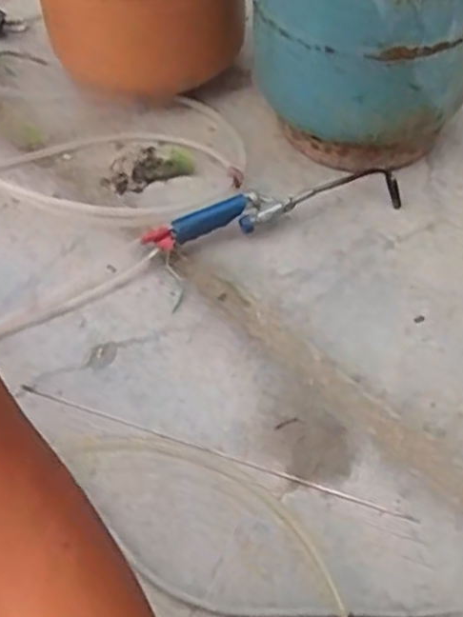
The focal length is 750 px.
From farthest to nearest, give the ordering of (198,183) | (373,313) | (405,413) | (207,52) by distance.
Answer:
1. (207,52)
2. (198,183)
3. (373,313)
4. (405,413)

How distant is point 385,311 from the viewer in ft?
2.409

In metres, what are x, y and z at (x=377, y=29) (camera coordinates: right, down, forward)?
(0.138, -0.260, 0.703)

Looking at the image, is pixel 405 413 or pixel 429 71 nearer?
pixel 405 413

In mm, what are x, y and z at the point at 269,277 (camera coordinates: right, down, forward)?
(39, -31, 758)

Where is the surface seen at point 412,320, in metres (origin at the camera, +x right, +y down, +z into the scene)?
(0.177, 0.012, 0.720)

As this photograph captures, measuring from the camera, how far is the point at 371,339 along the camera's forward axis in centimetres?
71.2

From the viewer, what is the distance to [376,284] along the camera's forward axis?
2.506 ft

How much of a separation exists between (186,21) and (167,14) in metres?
0.040

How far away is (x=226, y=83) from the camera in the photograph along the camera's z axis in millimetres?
1022

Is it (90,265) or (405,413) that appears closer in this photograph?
(405,413)

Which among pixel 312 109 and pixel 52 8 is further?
pixel 52 8

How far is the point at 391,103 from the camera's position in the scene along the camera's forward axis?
75.5 cm

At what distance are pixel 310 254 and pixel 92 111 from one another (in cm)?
36.4

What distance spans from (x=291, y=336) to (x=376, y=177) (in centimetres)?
24.0

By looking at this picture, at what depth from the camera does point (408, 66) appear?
0.734 m

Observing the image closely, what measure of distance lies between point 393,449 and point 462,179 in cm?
36.8

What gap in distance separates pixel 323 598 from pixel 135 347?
0.294 m

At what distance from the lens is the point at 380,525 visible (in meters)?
0.583

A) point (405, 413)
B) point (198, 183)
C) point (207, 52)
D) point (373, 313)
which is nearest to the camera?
point (405, 413)

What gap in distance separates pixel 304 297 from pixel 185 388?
0.156 m

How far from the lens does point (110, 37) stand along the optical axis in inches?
33.80

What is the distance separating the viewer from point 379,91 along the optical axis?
748 millimetres
